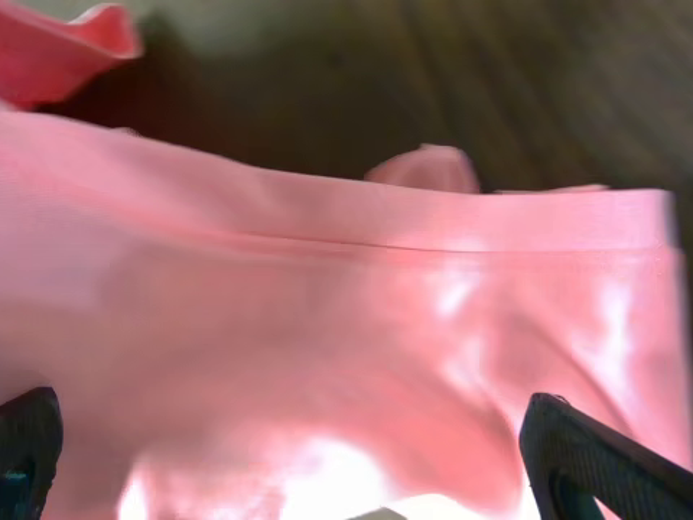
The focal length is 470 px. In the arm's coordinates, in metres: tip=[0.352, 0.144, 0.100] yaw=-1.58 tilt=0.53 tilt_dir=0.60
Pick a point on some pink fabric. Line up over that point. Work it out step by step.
Pink fabric: pixel (296, 332)
Going straight down, the gripper lands at: (358, 356)
Error right in the picture ≈ -0.020 m
Error up in the picture ≈ 0.008 m
Picture right, in the arm's axes = (cos(yaw), sin(yaw)) = (cos(-1.58), sin(-1.58)) = (-0.009, -1.000)
Picture up, in the arm's axes = (-sin(yaw), cos(yaw)) = (1.000, -0.009)
Move = error right × picture right + error up × picture up = -0.020 × (-0.009, -1.000) + 0.008 × (1.000, -0.009) = (0.008, 0.020) m
Target = tip + move = (0.352, 0.144) + (0.008, 0.020) = (0.360, 0.164) m
Distance to move = √(0.008² + 0.020²) = 0.022 m
Lined up before moving (within 0.02 m)? 0.022 ≥ 0.02, so no
